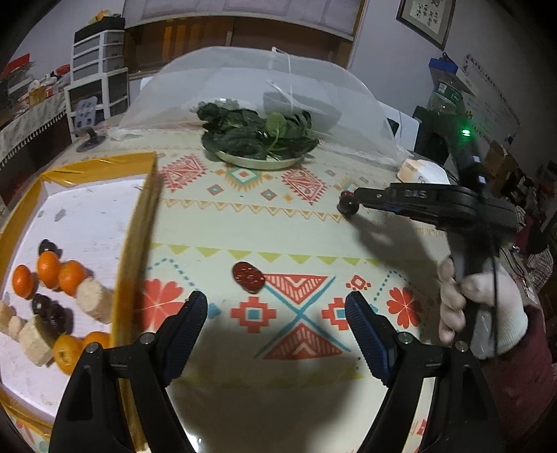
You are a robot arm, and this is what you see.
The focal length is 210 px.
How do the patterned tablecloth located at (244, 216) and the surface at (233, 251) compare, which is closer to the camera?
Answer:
the surface at (233, 251)
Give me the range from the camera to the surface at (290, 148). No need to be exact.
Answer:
32 cm
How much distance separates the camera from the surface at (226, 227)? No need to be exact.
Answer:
23 cm
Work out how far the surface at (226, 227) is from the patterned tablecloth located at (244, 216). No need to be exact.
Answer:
3 cm
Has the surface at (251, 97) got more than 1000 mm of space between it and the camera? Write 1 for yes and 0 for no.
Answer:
0
